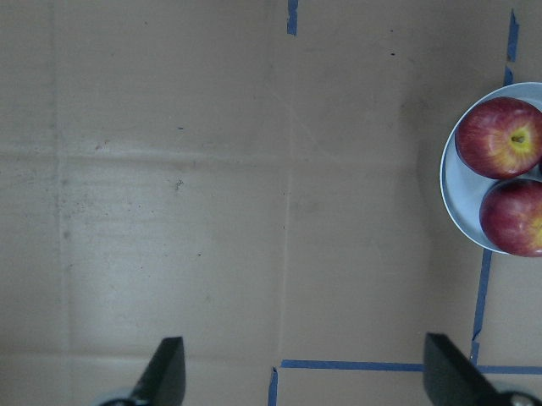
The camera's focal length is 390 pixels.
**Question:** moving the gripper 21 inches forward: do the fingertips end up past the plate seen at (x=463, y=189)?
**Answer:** yes

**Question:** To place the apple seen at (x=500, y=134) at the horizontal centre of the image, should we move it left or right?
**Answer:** left

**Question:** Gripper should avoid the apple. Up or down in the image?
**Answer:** down

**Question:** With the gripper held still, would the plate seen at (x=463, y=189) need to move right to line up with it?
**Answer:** no

